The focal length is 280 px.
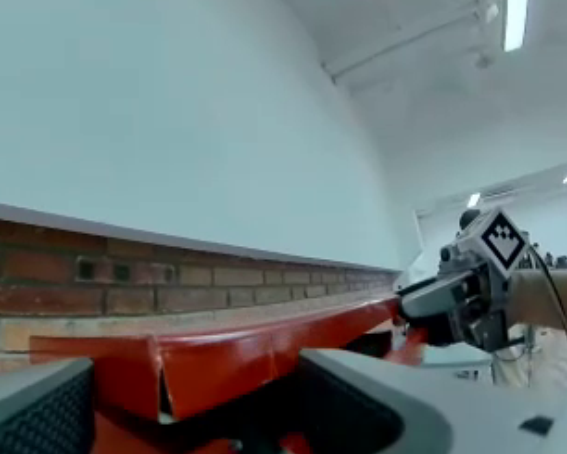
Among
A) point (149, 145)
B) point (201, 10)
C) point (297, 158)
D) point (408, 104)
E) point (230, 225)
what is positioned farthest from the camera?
point (408, 104)

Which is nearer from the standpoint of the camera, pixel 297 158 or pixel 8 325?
pixel 8 325

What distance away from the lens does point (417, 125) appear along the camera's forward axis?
3379mm

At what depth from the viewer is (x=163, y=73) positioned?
19.79 inches

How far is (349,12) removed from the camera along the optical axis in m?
1.830

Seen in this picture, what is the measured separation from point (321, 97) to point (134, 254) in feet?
4.908

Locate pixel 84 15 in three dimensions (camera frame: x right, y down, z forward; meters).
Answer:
(-0.332, -0.393, 0.340)

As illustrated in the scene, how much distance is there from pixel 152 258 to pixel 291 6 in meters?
1.997

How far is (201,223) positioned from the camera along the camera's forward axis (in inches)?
20.58

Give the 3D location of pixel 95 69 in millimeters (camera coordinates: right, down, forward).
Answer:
(-299, -271, 355)

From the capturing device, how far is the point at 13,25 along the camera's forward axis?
8.88 inches

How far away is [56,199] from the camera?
0.279 meters

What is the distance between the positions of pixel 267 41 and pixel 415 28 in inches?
48.25

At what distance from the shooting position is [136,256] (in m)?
0.502

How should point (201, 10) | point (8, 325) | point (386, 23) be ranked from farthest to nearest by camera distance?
point (386, 23)
point (201, 10)
point (8, 325)

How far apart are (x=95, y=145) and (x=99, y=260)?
214 millimetres

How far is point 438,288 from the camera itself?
0.300 metres

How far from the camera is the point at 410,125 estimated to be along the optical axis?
3414 millimetres

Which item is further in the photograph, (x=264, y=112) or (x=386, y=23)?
(x=386, y=23)

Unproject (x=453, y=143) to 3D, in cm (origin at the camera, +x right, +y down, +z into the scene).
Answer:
(204.8, -94.5, 321.1)

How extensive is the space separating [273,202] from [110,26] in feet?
1.952

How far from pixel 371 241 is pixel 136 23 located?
1802 mm

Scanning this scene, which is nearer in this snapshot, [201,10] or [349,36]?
[201,10]
